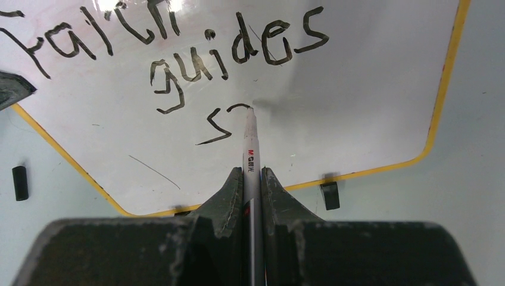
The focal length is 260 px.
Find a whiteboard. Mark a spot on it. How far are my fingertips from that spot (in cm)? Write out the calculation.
Where the fingertips would meet: at (253, 173), depth ≈ 14.9 cm
Whiteboard: at (342, 84), depth ≈ 17.4 cm
Forward = object depth − fingertip depth = 17.4 − 14.9 = 2.5 cm
Right of the fingertips ≈ 6.0 cm
Down from the fingertips ≈ -5.7 cm
Distance = √(forward² + right² + down²) = √(2.5² + 6.0² + (-5.7)²) = 8.6 cm
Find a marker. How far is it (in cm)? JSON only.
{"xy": [249, 195], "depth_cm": 11.5}
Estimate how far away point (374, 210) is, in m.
0.24
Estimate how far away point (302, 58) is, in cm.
16.1
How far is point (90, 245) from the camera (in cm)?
3.2
